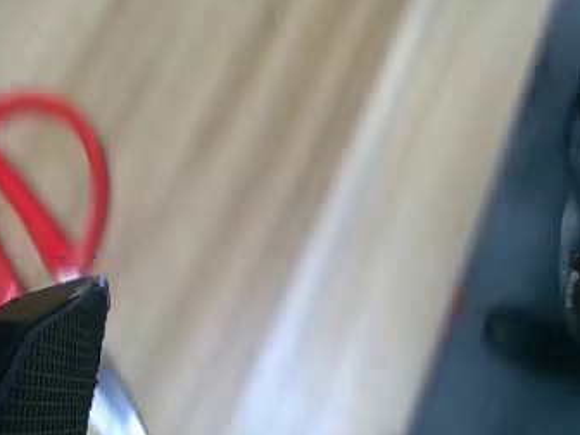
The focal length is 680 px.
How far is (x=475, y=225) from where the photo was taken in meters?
0.237

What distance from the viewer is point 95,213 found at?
0.242m

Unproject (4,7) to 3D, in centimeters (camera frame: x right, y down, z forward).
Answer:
(-11.9, -8.8, 28.5)

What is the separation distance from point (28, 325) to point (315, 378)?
0.502 feet

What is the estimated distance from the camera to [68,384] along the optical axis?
87 mm

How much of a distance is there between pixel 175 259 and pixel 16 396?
0.170 m

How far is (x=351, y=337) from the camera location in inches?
8.85

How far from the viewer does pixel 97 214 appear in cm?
24.2

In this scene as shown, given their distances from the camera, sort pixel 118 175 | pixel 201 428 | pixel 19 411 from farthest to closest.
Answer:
pixel 118 175
pixel 201 428
pixel 19 411

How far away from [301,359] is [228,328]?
1.04 inches

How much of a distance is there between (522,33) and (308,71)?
0.084m

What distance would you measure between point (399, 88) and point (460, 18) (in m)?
0.040

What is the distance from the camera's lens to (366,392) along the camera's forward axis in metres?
0.218

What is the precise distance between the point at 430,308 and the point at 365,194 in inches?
1.84

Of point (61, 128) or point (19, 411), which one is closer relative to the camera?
point (19, 411)

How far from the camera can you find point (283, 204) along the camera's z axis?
244 mm

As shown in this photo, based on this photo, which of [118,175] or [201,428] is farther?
[118,175]

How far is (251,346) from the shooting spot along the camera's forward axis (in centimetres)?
22.6

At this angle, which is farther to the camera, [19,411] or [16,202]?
[16,202]

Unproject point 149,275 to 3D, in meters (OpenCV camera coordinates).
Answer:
(-0.049, 0.020, 0.237)

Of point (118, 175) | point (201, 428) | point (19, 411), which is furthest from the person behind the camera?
point (118, 175)

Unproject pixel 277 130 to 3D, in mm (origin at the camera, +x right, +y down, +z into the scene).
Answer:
(-5, -32, 256)

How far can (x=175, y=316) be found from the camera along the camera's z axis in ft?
0.758
